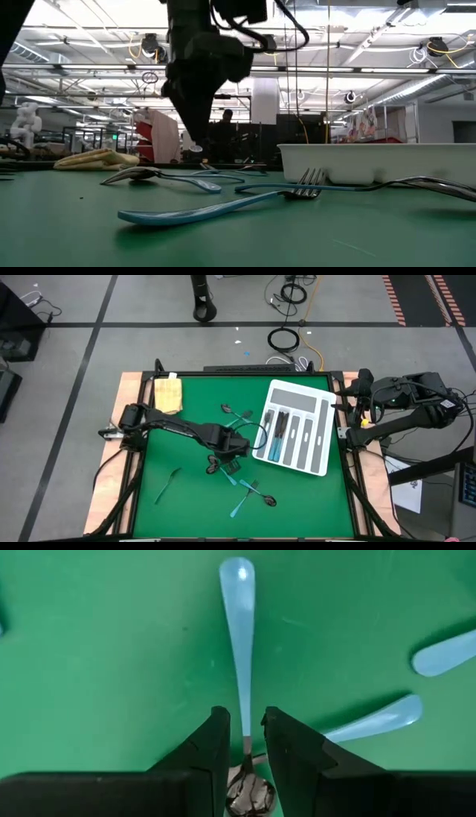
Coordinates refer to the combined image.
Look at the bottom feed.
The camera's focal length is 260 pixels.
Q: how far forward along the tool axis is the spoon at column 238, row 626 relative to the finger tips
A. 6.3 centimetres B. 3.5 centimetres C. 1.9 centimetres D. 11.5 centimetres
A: B
